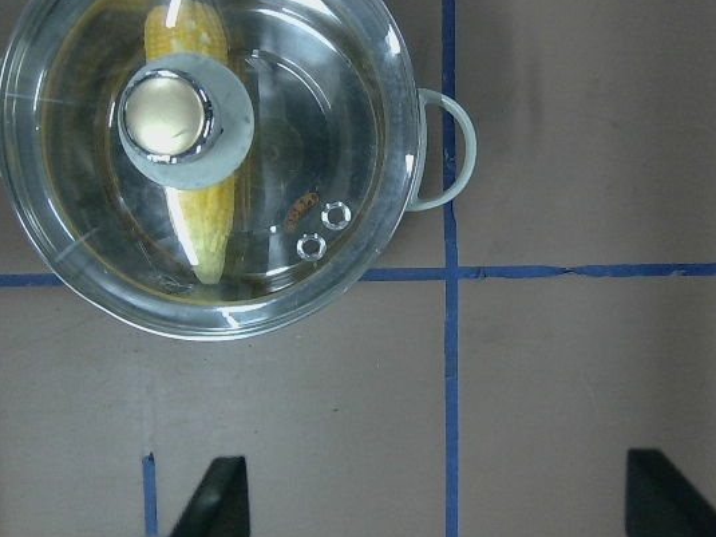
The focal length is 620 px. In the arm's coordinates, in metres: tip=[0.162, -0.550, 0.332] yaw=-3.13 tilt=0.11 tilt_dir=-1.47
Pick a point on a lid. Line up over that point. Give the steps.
Lid: pixel (210, 110)
Where the gripper would land: (408, 313)
Gap right in the image ≈ -0.095 m
Gap up in the image ≈ 0.122 m
Image right, in the arm's axes = (cos(yaw), sin(yaw)) = (cos(-3.13), sin(-3.13)) = (-1.000, -0.012)
Image up, in the arm's axes = (-sin(yaw), cos(yaw)) = (0.012, -1.000)
Move = gap right × image right + gap up × image up = -0.095 × (-1.000, -0.012) + 0.122 × (0.012, -1.000) = (0.096, -0.121) m
New position = tip + move = (0.162, -0.550) + (0.096, -0.121) = (0.258, -0.671) m
Distance to move = √(0.096² + (-0.121)²) = 0.154 m
Lined up before the move (within 0.02 m)? 0.154 ≥ 0.02, so no
